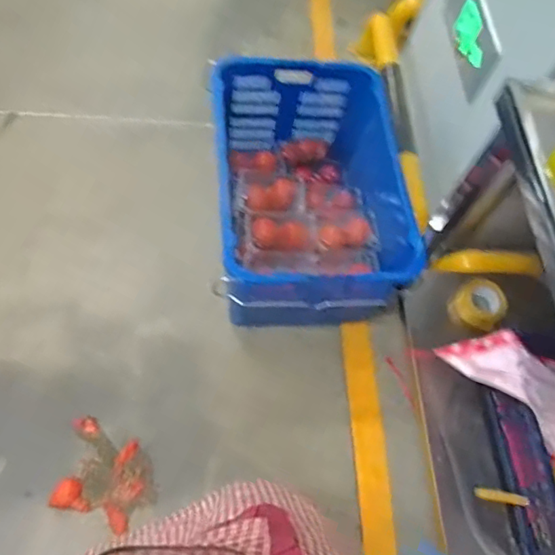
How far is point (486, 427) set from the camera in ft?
3.88

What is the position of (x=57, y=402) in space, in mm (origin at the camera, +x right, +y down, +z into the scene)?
(-534, 302, 1304)

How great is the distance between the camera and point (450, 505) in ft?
3.87

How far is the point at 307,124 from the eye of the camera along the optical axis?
1652mm

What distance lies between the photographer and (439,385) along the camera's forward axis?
1242 millimetres

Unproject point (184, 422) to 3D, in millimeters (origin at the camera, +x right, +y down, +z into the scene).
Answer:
(-229, 358, 1328)

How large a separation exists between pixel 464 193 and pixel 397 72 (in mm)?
787

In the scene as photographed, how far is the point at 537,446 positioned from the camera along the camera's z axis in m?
1.09

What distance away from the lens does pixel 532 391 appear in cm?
111.8

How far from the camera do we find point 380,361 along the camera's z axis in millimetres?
1436

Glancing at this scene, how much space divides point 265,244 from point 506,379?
639 mm

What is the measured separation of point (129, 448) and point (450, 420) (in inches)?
29.56

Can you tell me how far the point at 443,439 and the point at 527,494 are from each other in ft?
0.64

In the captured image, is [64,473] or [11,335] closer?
[64,473]

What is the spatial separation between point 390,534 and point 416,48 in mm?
1438

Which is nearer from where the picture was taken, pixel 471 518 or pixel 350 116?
pixel 471 518

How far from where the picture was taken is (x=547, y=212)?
2.594ft

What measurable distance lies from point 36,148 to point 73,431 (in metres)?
0.81

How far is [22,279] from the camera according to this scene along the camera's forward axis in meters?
1.49

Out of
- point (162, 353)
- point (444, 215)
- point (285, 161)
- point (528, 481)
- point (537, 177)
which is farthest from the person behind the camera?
point (285, 161)

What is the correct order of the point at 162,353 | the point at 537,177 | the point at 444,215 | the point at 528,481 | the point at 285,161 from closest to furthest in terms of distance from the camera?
the point at 537,177 → the point at 528,481 → the point at 444,215 → the point at 162,353 → the point at 285,161

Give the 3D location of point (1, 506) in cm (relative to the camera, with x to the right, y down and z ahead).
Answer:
(-62.8, 52.0, 122.2)

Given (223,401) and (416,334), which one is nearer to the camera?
(223,401)
